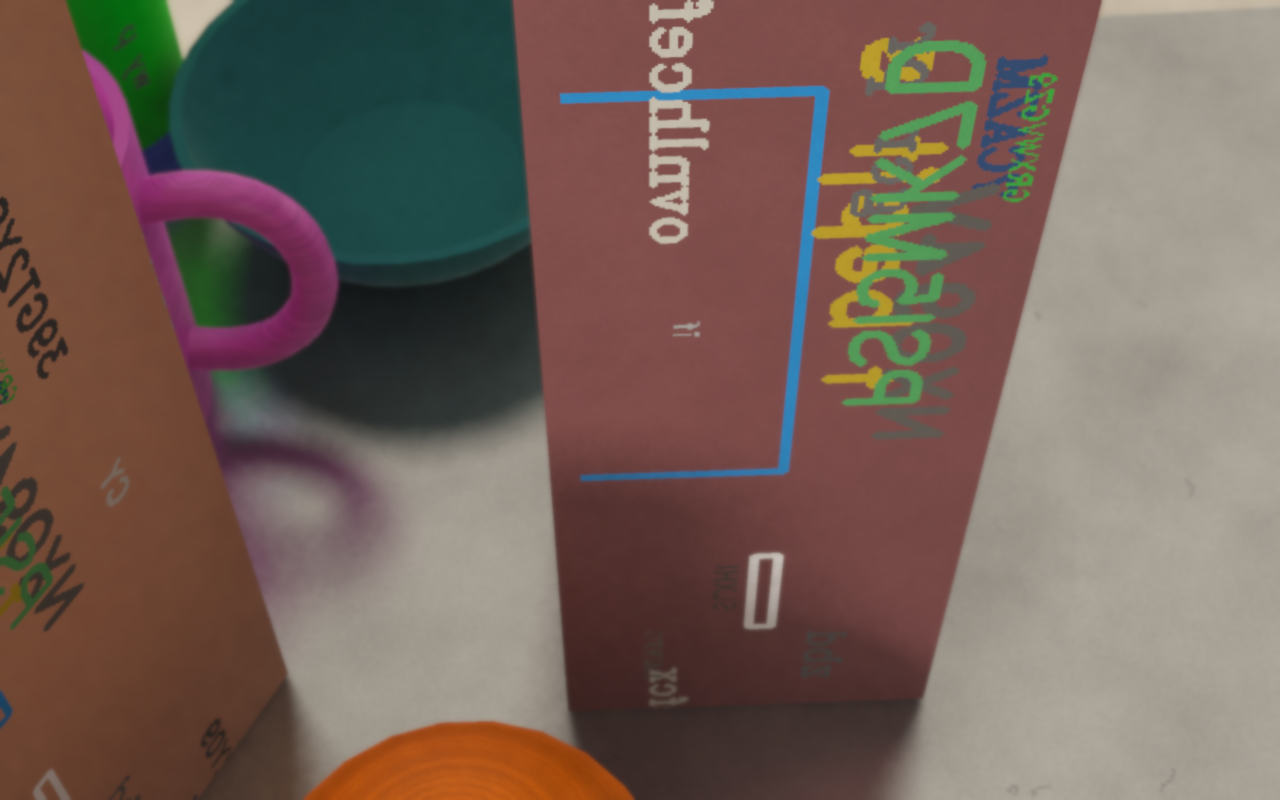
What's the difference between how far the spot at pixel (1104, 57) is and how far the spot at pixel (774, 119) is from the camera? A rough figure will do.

About 26 cm further away.

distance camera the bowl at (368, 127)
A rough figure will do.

It's 50 cm away.

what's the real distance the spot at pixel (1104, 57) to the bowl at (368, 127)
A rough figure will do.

Approximately 21 cm.

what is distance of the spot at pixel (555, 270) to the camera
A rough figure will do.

It's about 28 cm away.

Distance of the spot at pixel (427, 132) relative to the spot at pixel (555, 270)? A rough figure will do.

23 cm or so.

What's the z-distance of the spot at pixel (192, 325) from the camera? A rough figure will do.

The camera is 43 cm from the spot at pixel (192, 325).

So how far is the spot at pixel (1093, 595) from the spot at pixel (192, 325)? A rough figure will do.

roughly 22 cm

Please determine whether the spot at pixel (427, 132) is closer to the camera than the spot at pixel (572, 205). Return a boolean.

False

